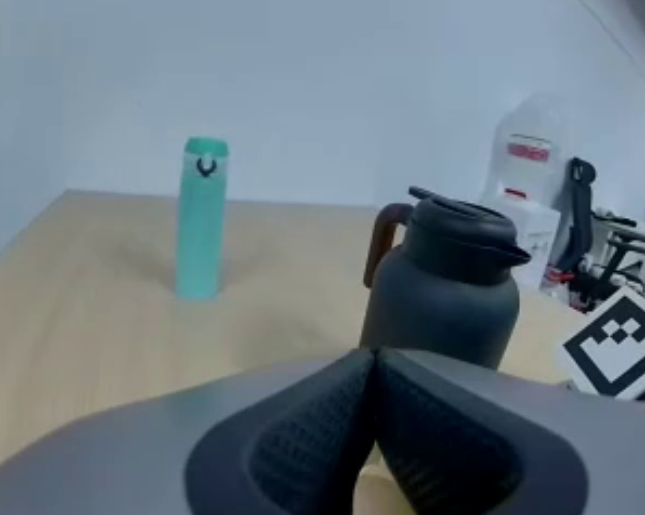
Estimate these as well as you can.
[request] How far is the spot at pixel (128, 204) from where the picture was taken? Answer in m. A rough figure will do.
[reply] roughly 0.9 m
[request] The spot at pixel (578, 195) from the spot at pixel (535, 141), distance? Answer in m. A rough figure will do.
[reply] roughly 1.0 m
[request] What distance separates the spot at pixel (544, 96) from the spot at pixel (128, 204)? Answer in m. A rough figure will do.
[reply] roughly 1.8 m
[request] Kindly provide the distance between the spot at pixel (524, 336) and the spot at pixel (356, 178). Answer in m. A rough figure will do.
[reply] roughly 0.9 m
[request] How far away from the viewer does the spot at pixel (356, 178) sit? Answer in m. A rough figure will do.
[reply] roughly 1.2 m
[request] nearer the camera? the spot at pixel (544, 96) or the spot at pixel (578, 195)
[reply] the spot at pixel (544, 96)
